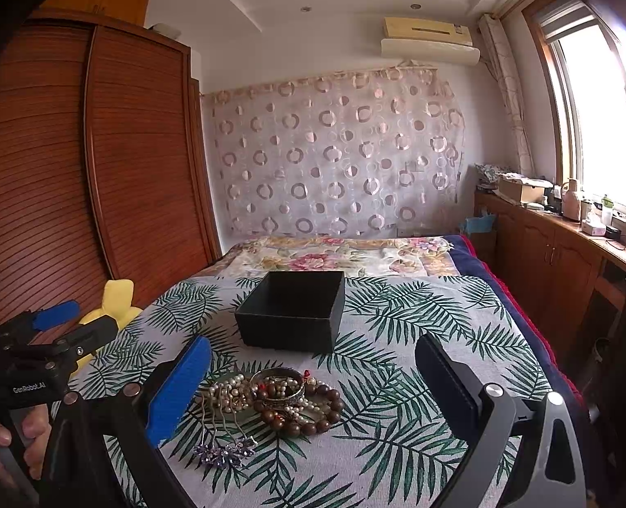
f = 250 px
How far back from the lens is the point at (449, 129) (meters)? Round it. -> around 1.74 m
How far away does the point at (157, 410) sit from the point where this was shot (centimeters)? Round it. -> around 6 cm
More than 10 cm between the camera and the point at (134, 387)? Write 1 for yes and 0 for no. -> 0
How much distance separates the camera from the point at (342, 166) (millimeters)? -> around 2066 mm
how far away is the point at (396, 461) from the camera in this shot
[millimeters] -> around 153 mm
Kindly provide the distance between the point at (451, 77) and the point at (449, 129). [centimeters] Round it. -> around 53 cm
